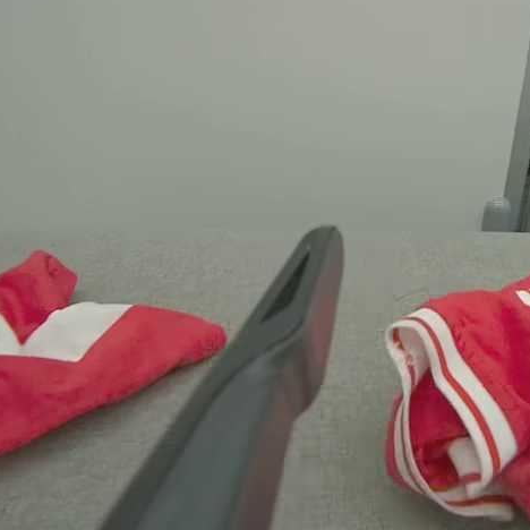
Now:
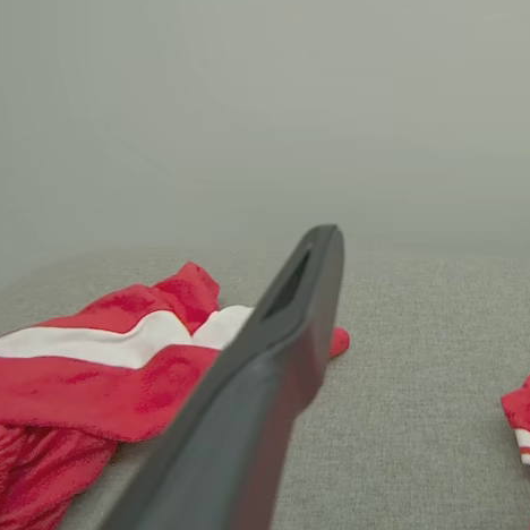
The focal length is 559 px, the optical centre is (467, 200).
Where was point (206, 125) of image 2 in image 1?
[97, 90]
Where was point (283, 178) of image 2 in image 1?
[189, 149]
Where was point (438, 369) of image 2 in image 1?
[329, 368]
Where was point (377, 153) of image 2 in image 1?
[293, 121]
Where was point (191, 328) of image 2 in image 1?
[24, 333]
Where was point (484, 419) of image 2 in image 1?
[377, 426]
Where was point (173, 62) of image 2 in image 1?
[54, 19]
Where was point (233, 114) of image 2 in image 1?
[128, 79]
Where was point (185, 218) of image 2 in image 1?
[79, 194]
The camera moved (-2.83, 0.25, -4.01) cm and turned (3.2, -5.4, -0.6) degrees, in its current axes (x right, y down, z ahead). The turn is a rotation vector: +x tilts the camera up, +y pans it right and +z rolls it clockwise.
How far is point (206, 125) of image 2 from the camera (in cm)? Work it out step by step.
In image 1: (97, 90)
Lens distortion: too large to triangulate
Estimated depth ≈ 74.2 cm
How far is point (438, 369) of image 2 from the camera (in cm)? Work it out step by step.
In image 1: (329, 368)
Lens distortion: small
Corrected for the turn = (329, 368) rotated by (-3.2, 5.4, 0.6) degrees = (380, 398)
Shift in x = 380 − 438 = -58 px
Pixels from centre = 380 − 467 = -87 px
Depth = (focal length × move right − pixels from centre × move ahead) ÷ shift = (559 × (-2.83) − (-87) × (-4.01)) ÷ (-58) = (-1581.97 − 348.87) ÷ (-58) = -1930.84 ÷ (-58) = 33.3 cm
